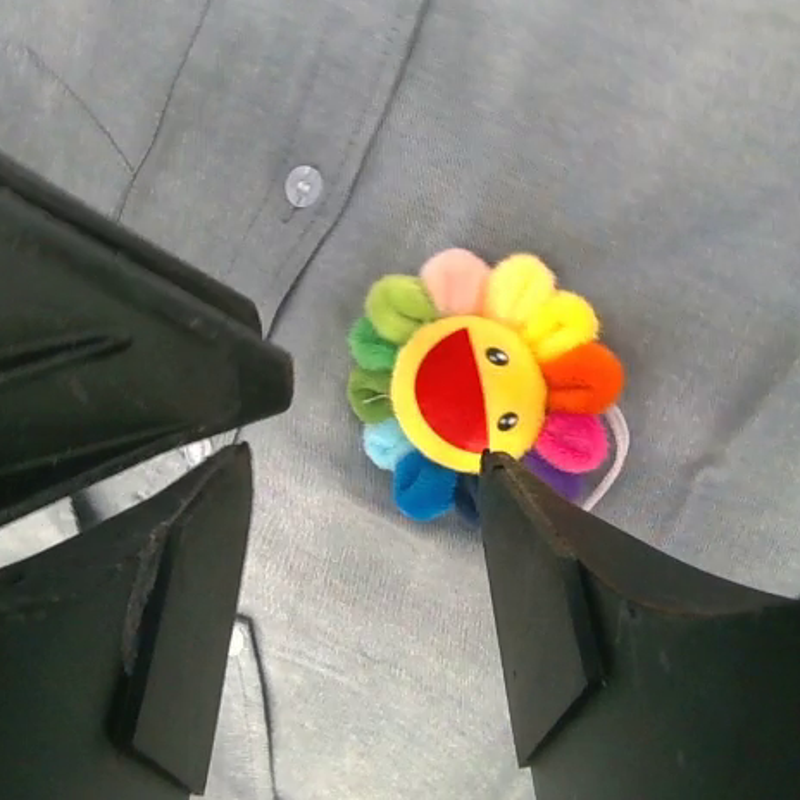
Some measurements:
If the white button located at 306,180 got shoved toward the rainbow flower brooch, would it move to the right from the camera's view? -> Yes
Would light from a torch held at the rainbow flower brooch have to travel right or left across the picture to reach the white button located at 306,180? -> Left
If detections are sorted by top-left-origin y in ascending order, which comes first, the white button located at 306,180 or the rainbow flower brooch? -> The white button
